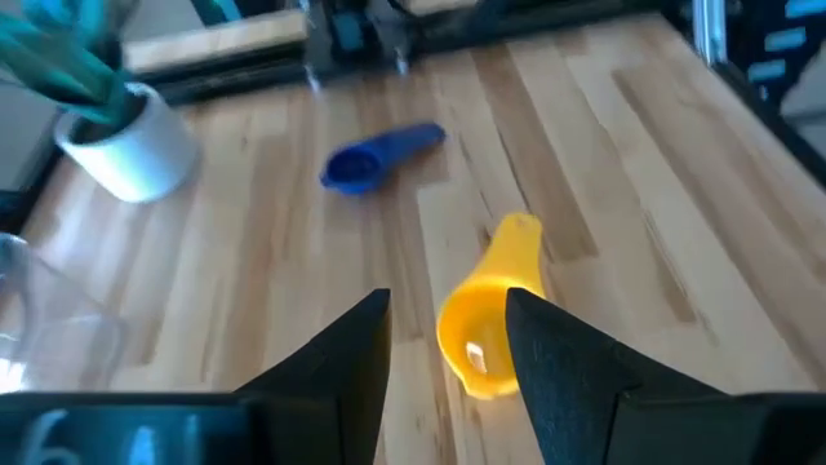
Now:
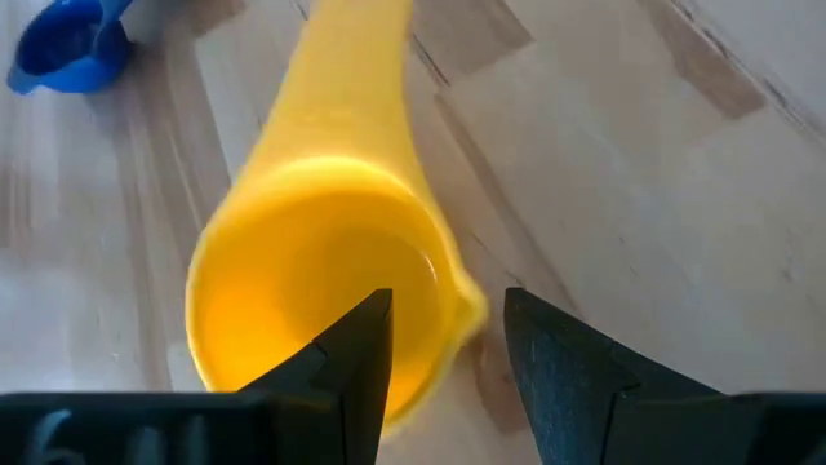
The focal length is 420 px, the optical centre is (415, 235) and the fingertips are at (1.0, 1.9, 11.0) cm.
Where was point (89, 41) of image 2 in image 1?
[366, 172]
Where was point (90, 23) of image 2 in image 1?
[364, 160]
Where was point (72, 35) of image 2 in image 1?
[353, 163]
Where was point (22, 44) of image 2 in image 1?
[331, 162]
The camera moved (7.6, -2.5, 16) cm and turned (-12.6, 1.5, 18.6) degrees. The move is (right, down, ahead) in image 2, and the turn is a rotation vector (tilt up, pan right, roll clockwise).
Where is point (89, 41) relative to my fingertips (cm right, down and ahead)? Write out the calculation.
In image 1: (366, 172)
Lens distortion: small
Corrected for the turn = (366, 172) rotated by (12.6, -1.5, -18.6) degrees = (318, 96)
Disparity in x = 318 − 89 = 229 px
Pixels from centre = 318 − 415 = -97 px
Depth = (focal length × move right − pixels from centre × move ahead) / disparity = (420 × 7.6 − (-97) × 16) / 229 = (3192 − (-1552)) / 229 = 4744 / 229 = 20.7 cm
Right of the camera ≈ -16.3 cm
Down from the camera ≈ -9.7 cm
From the fingertips = (right, down, depth) − fingertips = (-16.3, -9.7, 20.7) − (1.0, 1.9, 11.0) = (-17.3, -11.6, 9.7) cm
Would closing now pinch that exact spot? no
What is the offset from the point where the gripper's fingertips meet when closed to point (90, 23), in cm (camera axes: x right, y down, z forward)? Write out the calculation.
In image 1: (364, 160)
Lens distortion: small
Corrected for the turn = (364, 160) rotated by (12.6, -1.5, -18.6) degrees = (311, 84)
Disparity in x = 311 − 90 = 221 px
Pixels from centre = 311 − 415 = -104 px
Depth = (focal length × move right − pixels from centre × move ahead) / disparity = (420 × 7.6 − (-104) × 16) / 221 = (3192 − (-1664)) / 221 = 4856 / 221 = 22.0 cm
Right of the camera ≈ -17.3 cm
Down from the camera ≈ -11.3 cm
From the fingertips = (right, down, depth) − fingertips = (-17.3, -11.3, 22.0) − (1.0, 1.9, 11.0) = (-18.3, -13.2, 11.0) cm
Would closing now pinch that exact spot? no
